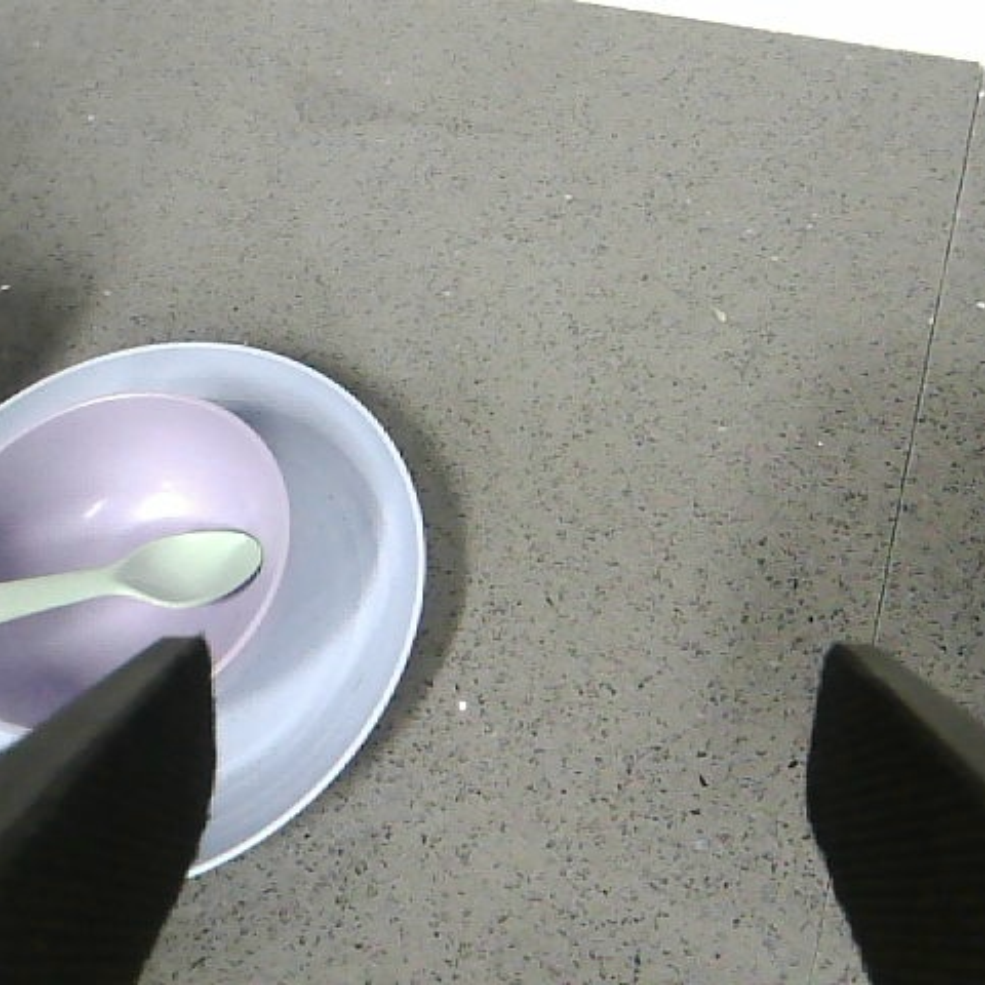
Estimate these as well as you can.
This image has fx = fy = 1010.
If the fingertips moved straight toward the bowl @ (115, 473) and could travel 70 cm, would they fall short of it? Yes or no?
No.
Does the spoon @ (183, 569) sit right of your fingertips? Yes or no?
No.
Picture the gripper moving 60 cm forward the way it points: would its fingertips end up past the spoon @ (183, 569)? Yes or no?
Yes.
